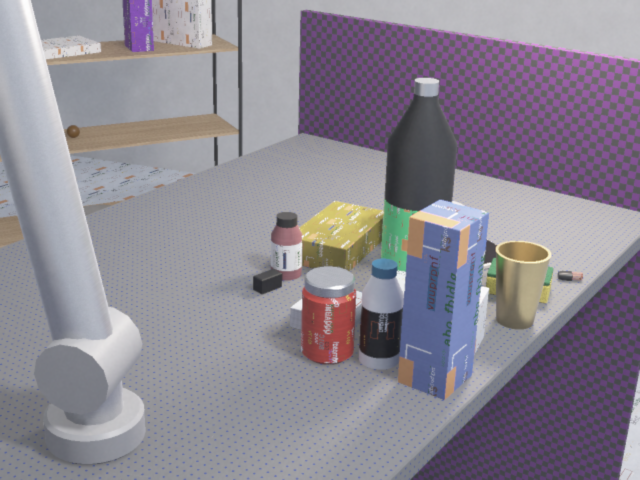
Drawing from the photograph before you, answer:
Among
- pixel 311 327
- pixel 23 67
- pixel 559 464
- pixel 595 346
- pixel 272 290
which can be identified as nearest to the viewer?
pixel 23 67

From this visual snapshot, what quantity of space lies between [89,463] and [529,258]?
0.623 metres

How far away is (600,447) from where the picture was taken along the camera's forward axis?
182.0 cm

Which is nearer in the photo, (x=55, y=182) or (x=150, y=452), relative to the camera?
(x=55, y=182)

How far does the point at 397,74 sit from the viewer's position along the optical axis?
5.980ft

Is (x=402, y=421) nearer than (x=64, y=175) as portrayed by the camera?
No

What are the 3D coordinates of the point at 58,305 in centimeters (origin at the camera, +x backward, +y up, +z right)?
(-89.2, -6.2, -24.9)

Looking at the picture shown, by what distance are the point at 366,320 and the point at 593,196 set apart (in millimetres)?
729

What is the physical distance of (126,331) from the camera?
3.121ft

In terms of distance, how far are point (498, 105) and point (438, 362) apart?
79.4cm

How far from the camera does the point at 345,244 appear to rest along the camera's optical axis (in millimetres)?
1358

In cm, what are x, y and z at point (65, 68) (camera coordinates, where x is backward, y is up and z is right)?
(-423.7, 77.5, -115.0)

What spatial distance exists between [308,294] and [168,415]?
0.703 ft

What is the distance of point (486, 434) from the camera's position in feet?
6.465

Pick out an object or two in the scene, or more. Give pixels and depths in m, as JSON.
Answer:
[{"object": "block", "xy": [267, 281], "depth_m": 1.293}, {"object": "box", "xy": [341, 236], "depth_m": 1.385}]

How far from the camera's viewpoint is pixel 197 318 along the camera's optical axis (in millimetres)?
1228

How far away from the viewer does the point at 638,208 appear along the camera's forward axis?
162.7 centimetres

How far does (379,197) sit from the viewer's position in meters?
1.658
